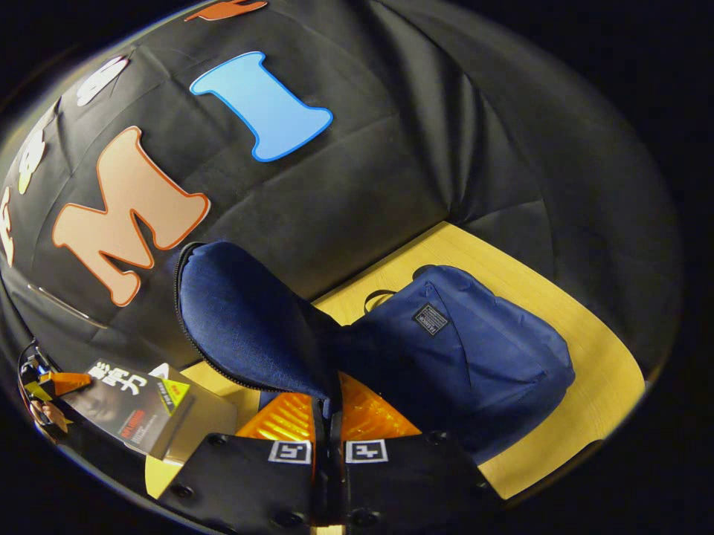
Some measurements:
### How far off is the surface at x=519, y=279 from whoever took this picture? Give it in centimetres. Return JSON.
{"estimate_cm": 30.9}

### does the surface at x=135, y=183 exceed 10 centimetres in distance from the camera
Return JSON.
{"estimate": true}

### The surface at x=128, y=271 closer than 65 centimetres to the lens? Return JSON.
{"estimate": true}

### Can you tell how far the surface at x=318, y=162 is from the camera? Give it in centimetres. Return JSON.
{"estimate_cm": 35.3}

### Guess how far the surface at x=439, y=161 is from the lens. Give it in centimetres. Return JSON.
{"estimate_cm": 40.7}

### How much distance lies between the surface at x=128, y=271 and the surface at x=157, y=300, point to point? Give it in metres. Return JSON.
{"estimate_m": 0.102}

